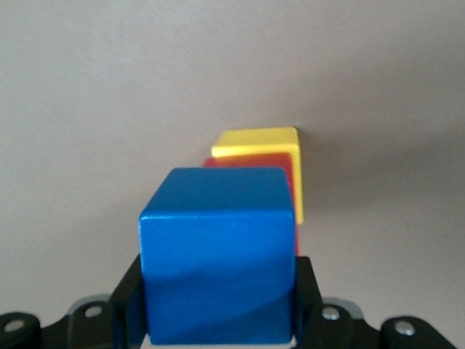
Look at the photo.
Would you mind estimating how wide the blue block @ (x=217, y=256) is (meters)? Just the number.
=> 0.050
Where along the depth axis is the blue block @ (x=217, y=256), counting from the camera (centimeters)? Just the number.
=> 13.1
